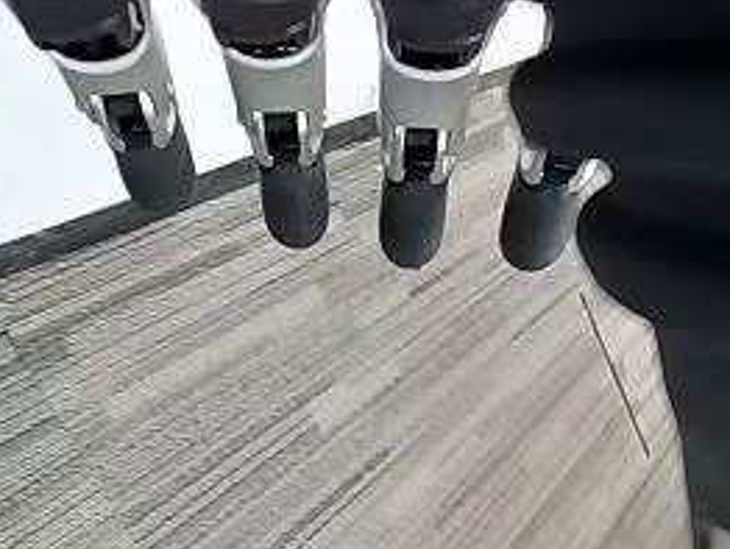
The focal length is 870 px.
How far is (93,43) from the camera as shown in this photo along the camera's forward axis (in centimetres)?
12.6

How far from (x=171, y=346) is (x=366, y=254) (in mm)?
314

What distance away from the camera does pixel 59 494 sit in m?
0.66

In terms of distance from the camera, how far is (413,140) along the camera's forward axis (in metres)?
0.17

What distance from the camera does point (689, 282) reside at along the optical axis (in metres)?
0.07

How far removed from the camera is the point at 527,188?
0.16 meters

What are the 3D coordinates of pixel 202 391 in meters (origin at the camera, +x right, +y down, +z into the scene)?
(-0.150, 0.107, 0.788)

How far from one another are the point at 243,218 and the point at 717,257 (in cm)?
85.2

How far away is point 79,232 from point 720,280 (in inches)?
28.95

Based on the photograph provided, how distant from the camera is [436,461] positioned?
1.00 meters

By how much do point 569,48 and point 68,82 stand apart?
0.09 meters

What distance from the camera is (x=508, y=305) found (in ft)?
4.04

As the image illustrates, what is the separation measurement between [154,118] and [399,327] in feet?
2.92

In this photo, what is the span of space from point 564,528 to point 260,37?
1.13 metres

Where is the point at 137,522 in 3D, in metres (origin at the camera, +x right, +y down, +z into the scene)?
(-0.189, 0.204, 0.692)

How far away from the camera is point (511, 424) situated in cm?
114.5

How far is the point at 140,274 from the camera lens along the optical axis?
785 mm

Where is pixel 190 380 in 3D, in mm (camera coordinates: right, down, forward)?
(-159, 96, 784)
